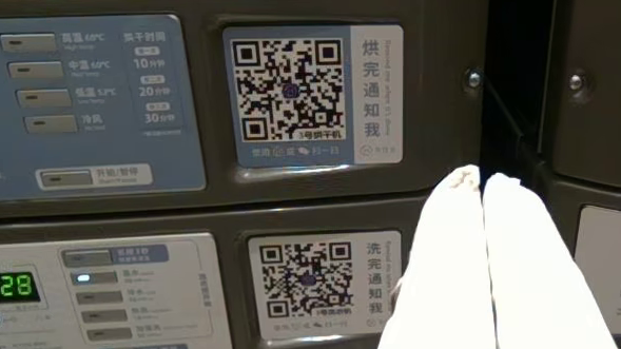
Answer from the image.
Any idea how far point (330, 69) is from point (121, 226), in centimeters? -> The distance is about 16.3 cm.
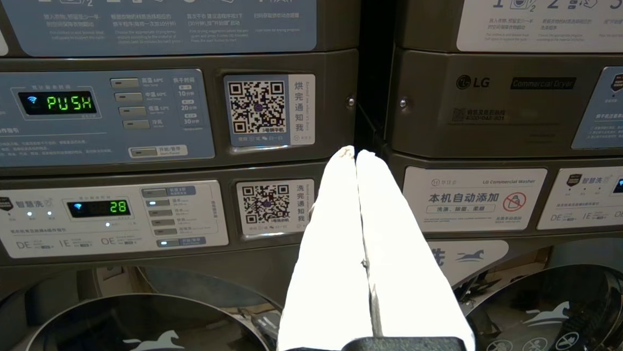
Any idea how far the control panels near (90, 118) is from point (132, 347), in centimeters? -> The distance is about 42.7 cm.
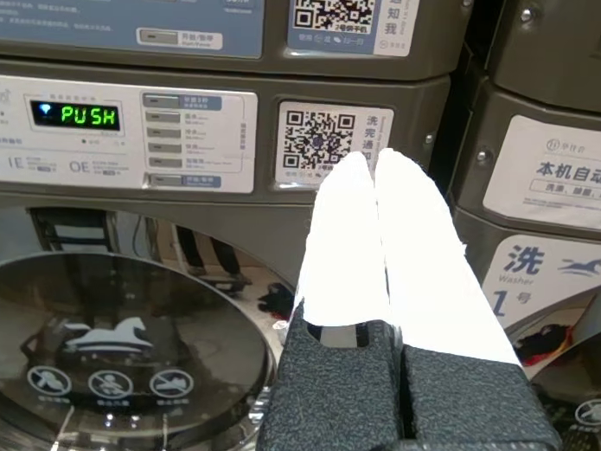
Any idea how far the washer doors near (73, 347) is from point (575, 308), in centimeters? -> The distance is about 57.9 cm.
